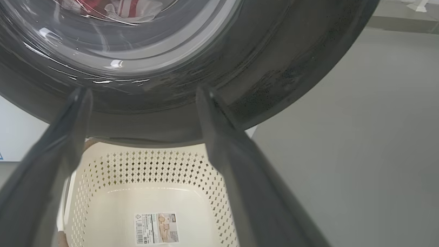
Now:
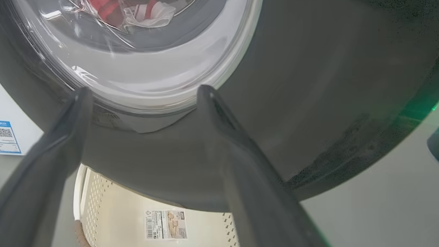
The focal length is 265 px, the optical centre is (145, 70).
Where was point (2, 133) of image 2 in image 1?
out of view
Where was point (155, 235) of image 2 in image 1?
[146, 240]
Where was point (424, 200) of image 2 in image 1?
[414, 192]
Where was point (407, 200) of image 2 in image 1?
[398, 192]
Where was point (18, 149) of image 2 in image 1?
out of view
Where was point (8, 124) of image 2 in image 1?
out of view
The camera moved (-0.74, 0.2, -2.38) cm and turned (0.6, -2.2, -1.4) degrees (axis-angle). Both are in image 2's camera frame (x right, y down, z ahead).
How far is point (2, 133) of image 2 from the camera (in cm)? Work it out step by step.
Same point in image 1: out of view, so can't triangulate
Depth by eye ≈ 56.4 cm
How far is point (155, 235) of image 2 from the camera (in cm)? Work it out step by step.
Same point in image 1: (146, 240)
Lens distortion: small
Without the rotation = (146, 240) rotated by (-0.6, 2.2, 1.4) degrees = (152, 244)
Shift in y = 244 − 235 = 9 px, too small to triangulate
Depth by eye ≈ 51.5 cm
